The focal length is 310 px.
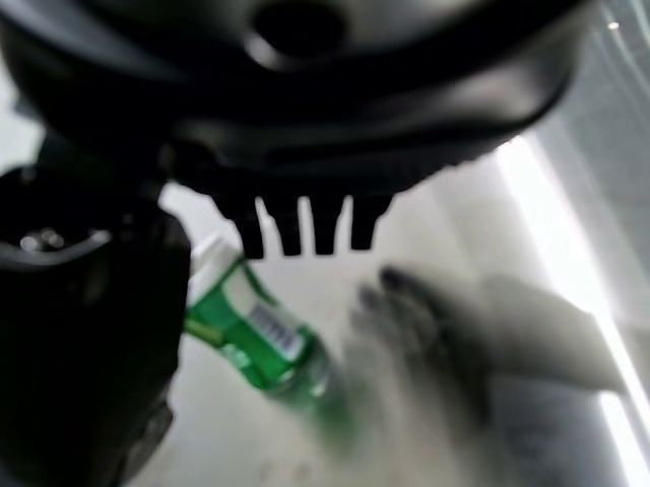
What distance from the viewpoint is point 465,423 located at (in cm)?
12.6

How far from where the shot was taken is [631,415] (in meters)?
0.11

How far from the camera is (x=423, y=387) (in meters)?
0.14

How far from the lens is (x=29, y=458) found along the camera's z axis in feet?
0.18

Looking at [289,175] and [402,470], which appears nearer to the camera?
[289,175]

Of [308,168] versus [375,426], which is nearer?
[308,168]

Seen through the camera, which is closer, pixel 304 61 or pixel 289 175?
pixel 304 61

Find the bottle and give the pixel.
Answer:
[255, 329]

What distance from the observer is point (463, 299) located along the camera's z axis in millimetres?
159

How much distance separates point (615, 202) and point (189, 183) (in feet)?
0.65

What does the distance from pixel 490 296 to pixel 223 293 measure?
0.13m

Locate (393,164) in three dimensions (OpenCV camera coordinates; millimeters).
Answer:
(15, -19, 66)

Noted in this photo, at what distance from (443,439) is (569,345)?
68 mm

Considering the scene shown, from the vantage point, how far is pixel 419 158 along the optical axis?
0.211 ft

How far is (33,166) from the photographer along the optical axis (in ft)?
0.20

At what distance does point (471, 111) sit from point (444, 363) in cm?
12.1

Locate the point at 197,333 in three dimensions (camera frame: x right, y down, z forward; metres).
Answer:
(-0.062, 0.039, 0.150)

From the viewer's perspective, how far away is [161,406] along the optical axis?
83 mm
